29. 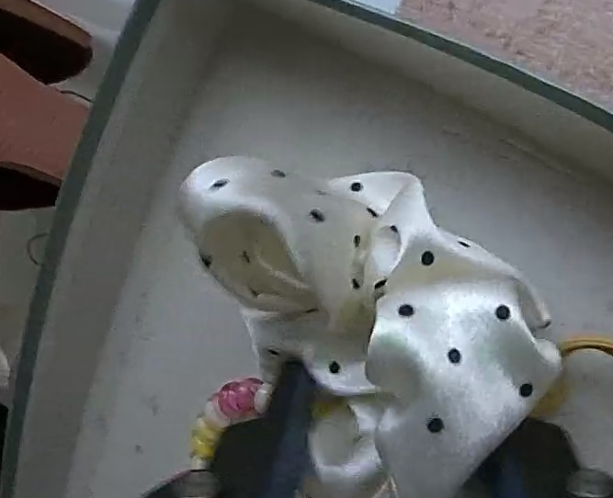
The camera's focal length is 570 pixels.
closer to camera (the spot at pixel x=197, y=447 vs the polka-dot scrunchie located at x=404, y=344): the polka-dot scrunchie located at x=404, y=344
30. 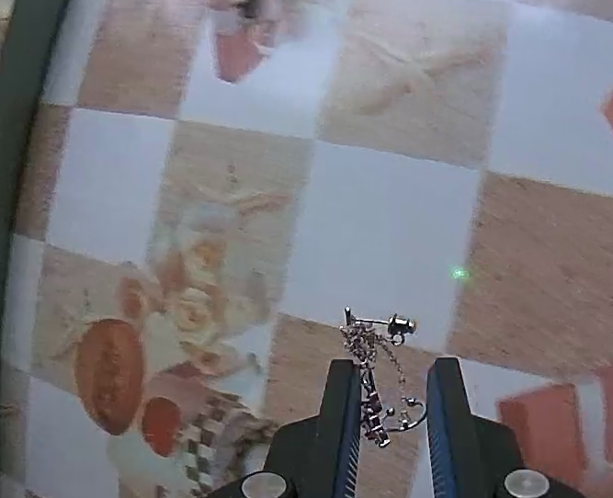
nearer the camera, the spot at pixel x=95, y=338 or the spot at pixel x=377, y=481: the spot at pixel x=377, y=481
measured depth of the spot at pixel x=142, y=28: 9.6 in
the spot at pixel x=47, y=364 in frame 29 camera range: 6.8 in
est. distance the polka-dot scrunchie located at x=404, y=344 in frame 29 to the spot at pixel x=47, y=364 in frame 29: 5.3 in
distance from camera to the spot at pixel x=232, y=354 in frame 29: 6.3 in
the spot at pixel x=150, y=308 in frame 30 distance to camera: 9.2 in
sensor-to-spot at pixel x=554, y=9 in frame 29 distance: 4.6 in
